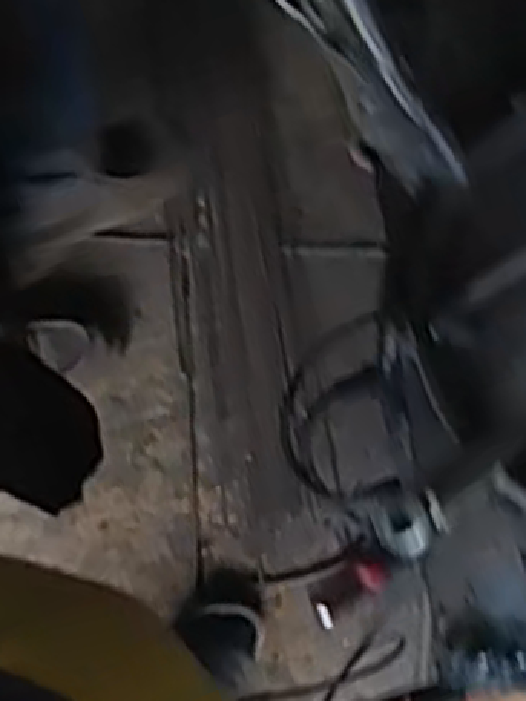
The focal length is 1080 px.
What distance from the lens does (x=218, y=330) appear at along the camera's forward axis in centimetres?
142.1

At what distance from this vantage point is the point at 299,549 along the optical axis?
130.5 centimetres

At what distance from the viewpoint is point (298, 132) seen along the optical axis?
1456mm

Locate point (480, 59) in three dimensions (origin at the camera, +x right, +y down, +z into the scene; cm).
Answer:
(10.8, -14.4, 53.1)

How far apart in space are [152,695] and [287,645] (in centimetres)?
93.3

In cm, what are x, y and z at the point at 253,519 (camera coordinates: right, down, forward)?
(-0.9, 20.8, 133.2)

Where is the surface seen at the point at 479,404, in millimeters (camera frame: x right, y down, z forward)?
(100, 25, 492)

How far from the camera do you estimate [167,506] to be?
1.355 metres

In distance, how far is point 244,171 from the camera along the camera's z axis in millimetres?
1457

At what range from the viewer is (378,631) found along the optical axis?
1242 mm

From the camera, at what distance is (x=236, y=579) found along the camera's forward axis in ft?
4.282

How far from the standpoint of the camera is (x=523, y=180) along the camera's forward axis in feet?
1.672

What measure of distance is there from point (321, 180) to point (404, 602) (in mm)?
562

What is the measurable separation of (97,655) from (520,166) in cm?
30.3

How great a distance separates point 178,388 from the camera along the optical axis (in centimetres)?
140.5

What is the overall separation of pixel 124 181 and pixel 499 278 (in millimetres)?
882

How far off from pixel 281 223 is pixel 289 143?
0.107 m
